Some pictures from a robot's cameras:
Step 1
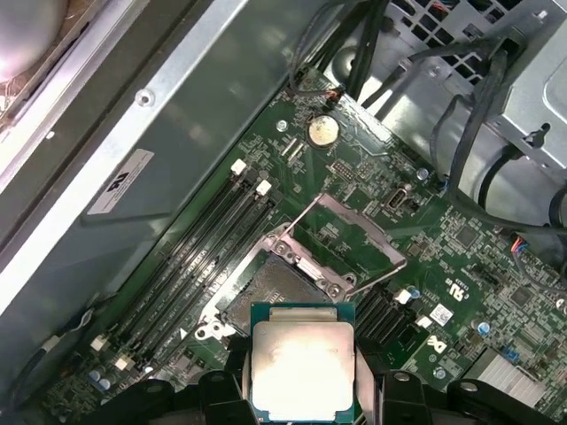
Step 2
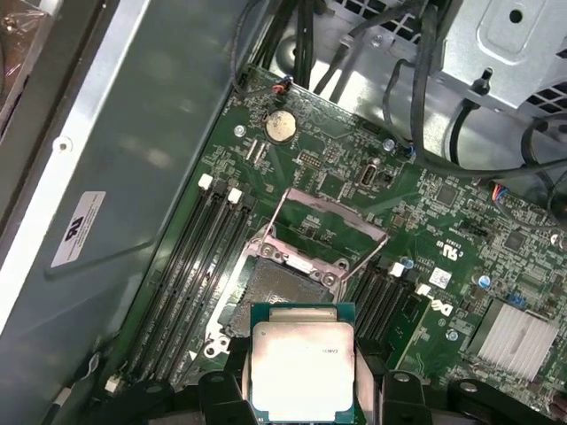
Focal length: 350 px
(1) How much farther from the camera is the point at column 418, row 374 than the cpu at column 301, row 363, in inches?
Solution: About 4.3 inches further away.
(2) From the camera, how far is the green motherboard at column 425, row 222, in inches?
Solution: It's 9.6 inches away.
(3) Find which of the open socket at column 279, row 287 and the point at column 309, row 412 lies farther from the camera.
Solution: The open socket at column 279, row 287 is further.
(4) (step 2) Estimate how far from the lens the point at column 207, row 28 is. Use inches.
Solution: The depth is 6.1 inches.
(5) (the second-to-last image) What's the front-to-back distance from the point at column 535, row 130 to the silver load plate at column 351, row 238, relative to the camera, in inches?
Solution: The silver load plate at column 351, row 238 sits 3.3 inches further back.
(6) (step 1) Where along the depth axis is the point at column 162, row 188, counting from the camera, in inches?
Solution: About 7.0 inches from the camera.
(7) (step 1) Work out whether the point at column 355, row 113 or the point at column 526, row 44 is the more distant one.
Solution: The farther one is the point at column 355, row 113.
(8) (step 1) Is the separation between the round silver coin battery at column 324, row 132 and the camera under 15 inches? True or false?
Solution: True.
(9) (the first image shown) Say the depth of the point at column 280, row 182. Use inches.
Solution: Depth: 9.5 inches.
